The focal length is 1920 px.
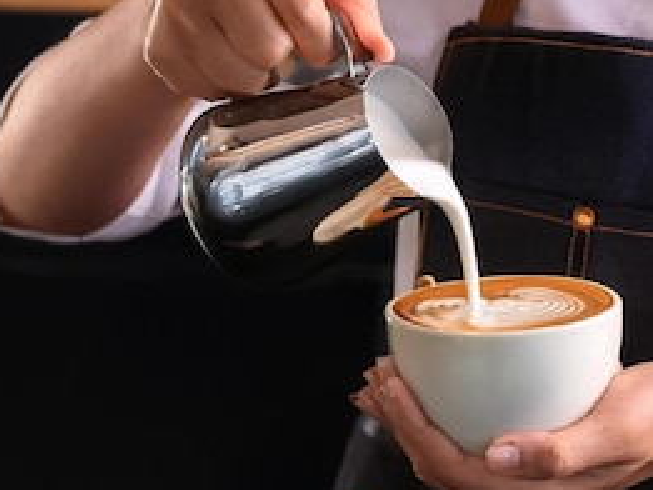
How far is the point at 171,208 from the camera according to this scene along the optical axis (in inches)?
60.2

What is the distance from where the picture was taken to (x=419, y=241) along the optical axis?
145 centimetres

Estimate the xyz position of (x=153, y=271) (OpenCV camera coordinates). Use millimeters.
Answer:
(-262, 40, 2937)

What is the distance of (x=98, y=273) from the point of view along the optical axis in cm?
294

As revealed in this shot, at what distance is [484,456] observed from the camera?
1.13 meters

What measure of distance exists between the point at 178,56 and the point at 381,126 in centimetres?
15

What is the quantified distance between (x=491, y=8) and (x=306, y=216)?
34cm

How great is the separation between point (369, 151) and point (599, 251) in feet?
0.95

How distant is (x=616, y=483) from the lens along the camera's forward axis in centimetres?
117

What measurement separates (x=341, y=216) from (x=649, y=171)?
29 centimetres

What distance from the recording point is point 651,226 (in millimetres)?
1352

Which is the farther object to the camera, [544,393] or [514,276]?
[514,276]

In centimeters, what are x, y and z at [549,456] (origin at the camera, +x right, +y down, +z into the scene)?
(13, 12, 111)

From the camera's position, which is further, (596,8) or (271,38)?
(596,8)

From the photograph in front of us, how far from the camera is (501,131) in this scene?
141 centimetres

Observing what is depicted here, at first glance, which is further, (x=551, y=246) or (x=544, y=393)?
(x=551, y=246)

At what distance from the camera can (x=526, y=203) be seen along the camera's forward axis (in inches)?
54.8

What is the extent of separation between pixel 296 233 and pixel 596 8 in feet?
1.22

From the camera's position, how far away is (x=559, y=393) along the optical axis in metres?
1.11

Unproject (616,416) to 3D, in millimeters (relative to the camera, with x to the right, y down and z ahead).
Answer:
(172, 101, 1132)

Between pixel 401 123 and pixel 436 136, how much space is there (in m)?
0.03
